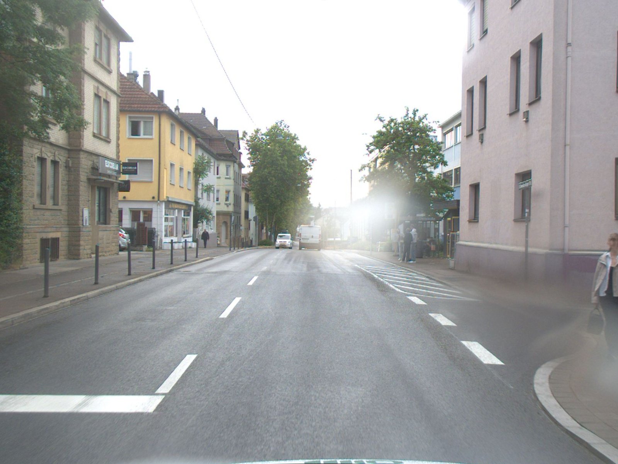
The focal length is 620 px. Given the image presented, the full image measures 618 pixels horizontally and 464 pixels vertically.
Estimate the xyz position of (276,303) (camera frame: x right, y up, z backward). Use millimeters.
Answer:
(-640, -1354, -12404)

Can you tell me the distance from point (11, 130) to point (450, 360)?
18.0 m

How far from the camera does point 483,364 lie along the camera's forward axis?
24.5ft

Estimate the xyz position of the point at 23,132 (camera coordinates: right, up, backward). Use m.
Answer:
(-10.17, 3.40, -22.40)

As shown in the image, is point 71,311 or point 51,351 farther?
point 71,311

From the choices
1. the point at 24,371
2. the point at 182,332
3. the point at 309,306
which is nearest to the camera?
the point at 24,371

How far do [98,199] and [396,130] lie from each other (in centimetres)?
2230

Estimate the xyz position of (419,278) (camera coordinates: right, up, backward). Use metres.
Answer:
(3.85, -1.55, -21.61)

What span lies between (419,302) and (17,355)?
8800 mm

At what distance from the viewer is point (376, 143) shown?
144 ft

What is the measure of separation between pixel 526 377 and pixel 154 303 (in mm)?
7928

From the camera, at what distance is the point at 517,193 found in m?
19.0

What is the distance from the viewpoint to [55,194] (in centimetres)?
2571

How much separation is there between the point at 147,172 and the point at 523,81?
30219 mm

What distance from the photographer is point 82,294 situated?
13.2 m

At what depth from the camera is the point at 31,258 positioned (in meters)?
23.0

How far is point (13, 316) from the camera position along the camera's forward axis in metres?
9.92

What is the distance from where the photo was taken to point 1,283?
1661 centimetres

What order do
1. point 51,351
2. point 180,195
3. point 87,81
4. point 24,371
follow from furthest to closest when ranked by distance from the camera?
1. point 180,195
2. point 87,81
3. point 51,351
4. point 24,371

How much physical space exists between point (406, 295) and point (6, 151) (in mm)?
15005

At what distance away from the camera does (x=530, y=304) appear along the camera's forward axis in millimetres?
14894

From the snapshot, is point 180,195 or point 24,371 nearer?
point 24,371
